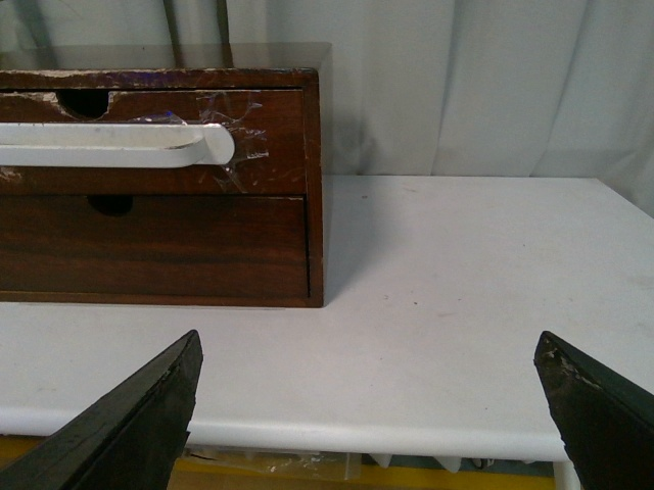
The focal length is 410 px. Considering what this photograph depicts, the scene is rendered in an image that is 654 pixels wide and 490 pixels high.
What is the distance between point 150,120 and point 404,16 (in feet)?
1.336

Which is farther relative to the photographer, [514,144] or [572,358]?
[514,144]

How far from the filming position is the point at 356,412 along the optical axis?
292mm

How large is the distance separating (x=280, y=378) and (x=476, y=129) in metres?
0.502

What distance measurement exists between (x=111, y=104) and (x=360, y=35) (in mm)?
390

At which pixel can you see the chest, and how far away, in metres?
(204,240), 0.351 metres

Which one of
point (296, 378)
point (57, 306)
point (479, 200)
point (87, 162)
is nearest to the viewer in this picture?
point (87, 162)

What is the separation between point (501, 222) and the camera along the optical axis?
0.544m

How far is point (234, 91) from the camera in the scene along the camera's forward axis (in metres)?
0.285

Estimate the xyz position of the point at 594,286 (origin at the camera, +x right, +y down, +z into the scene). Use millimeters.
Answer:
(279, 38, 422)

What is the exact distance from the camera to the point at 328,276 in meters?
0.439

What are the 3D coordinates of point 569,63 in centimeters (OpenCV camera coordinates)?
(34.2, -26.3, 56.9)

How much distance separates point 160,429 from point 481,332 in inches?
13.09

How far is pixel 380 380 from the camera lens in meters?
0.317

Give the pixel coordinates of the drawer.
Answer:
(272,154)

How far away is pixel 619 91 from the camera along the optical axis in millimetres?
586

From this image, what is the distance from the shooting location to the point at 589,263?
1.504ft

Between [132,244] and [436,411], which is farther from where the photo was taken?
[132,244]

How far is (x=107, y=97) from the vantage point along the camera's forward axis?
29.6 cm
